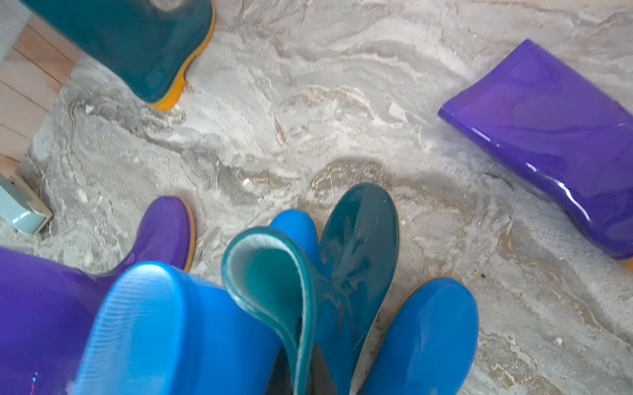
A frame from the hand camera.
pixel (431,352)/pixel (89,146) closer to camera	Pixel (431,352).
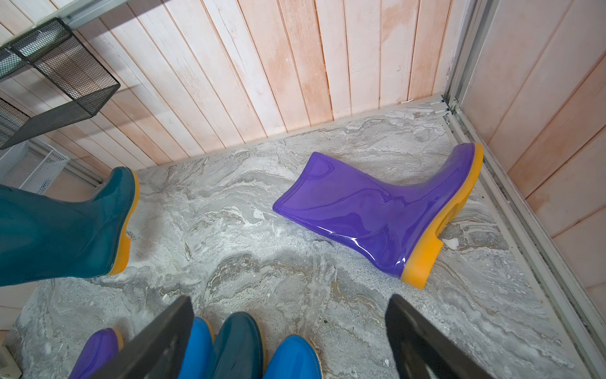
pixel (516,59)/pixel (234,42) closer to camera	Pixel (516,59).
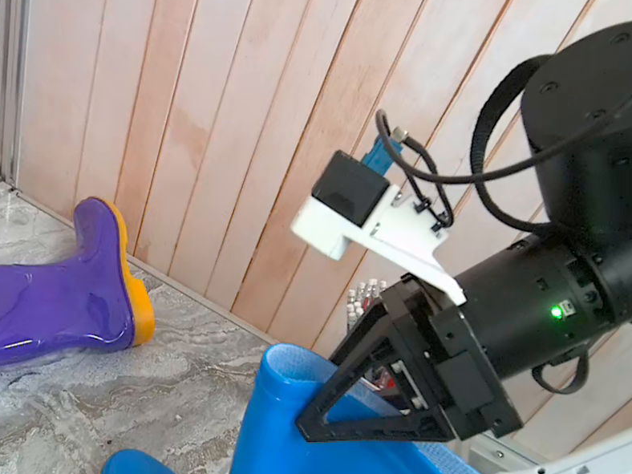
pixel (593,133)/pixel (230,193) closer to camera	Pixel (593,133).
